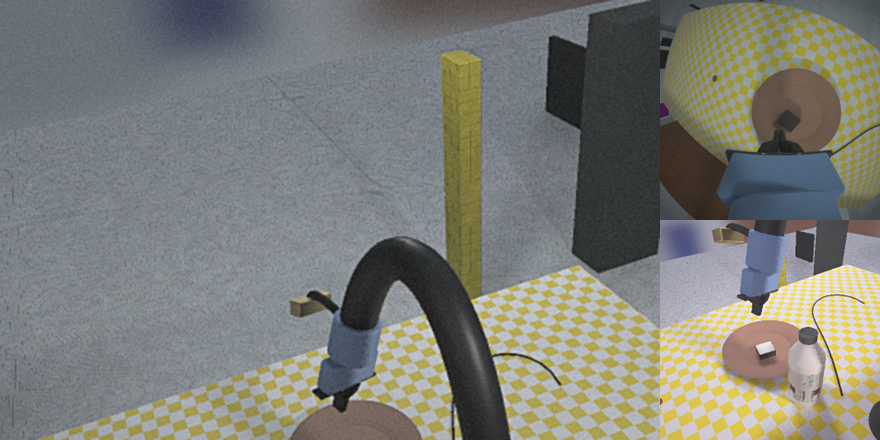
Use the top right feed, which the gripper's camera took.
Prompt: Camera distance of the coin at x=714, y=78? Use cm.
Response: Depth: 29.2 centimeters.

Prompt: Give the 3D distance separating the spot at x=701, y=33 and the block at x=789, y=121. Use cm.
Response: Around 45.1 centimeters.

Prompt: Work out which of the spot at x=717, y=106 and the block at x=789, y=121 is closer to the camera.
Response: The block at x=789, y=121, I think.

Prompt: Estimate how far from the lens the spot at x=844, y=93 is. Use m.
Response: It's roughly 0.208 meters from the lens.

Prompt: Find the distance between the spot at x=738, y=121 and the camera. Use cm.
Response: Estimated at 30.0 centimeters.

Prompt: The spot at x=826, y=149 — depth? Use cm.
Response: Maybe 24.7 centimeters.

